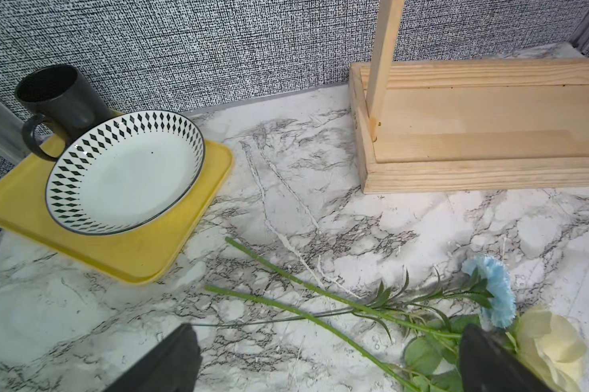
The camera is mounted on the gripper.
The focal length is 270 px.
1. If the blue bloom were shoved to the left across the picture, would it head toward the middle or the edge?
the middle
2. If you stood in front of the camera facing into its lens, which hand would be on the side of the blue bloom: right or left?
left
